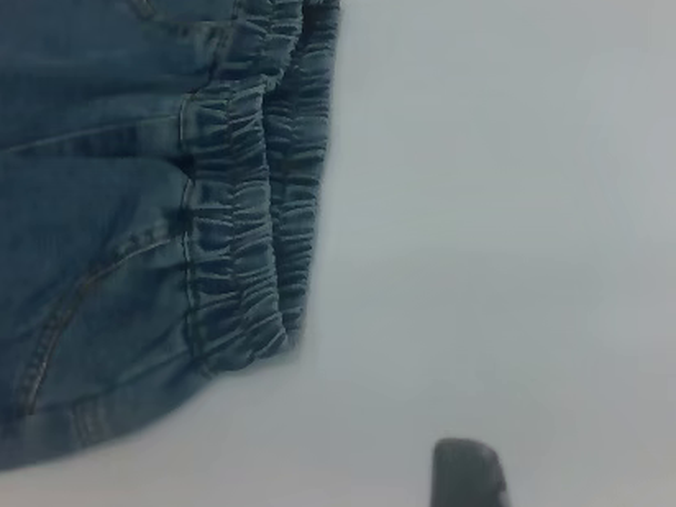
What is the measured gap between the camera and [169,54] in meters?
0.565

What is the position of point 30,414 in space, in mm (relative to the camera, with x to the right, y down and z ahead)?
(-142, 74, 466)

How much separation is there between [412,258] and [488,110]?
0.316 ft

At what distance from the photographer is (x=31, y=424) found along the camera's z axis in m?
0.464

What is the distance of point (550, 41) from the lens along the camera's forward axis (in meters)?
0.541

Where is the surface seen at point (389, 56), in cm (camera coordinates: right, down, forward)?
(2.9, -11.0, 55.3)

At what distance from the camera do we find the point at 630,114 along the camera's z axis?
509 mm

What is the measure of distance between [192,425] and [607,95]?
0.879 feet

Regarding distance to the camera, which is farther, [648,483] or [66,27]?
[66,27]

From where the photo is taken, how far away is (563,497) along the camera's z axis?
419 millimetres

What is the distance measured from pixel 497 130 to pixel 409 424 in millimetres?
165

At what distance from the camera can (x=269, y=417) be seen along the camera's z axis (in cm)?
45.5

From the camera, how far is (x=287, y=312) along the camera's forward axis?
479mm

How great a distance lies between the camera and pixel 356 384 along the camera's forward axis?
1.499ft

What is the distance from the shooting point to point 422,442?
0.439 meters

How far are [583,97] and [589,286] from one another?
0.365 ft

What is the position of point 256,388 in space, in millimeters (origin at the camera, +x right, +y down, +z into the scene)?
(-38, 62, 464)

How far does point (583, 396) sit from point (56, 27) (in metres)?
0.365

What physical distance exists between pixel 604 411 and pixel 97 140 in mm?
296
